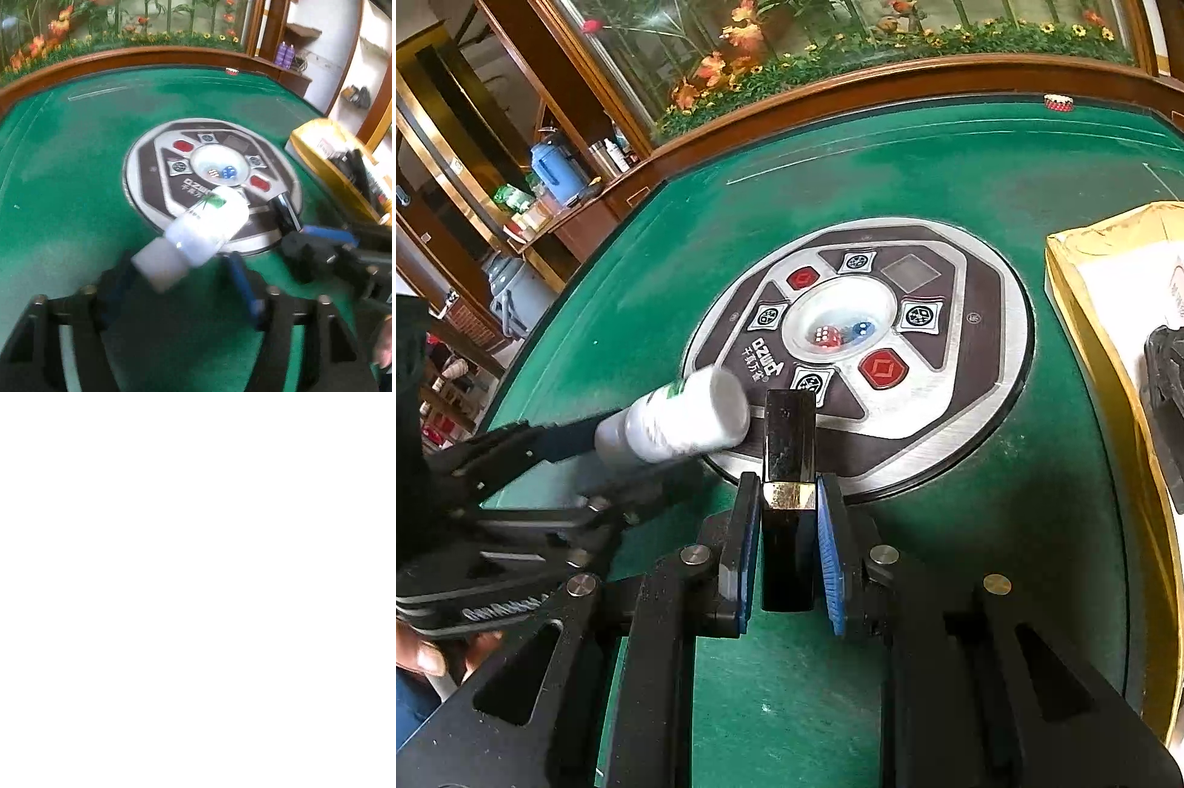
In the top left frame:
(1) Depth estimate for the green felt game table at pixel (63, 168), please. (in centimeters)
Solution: 16.6 cm
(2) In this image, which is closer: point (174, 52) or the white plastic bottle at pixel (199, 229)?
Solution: The white plastic bottle at pixel (199, 229)
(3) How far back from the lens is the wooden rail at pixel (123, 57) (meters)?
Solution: 0.810 m
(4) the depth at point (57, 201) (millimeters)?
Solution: 141 mm
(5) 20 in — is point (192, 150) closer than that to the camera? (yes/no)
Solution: Yes
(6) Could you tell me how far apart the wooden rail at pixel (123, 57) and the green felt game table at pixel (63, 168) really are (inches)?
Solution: 41.7 in
